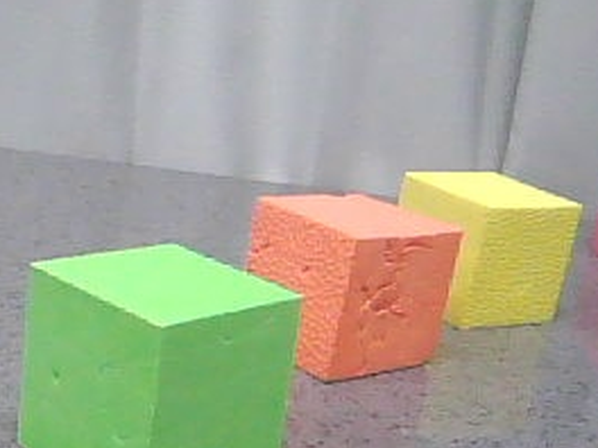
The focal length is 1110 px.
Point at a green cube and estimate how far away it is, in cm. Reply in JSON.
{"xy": [159, 347], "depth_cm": 30.0}
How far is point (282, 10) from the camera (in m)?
0.738
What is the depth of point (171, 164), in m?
0.781
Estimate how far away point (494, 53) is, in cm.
75.4
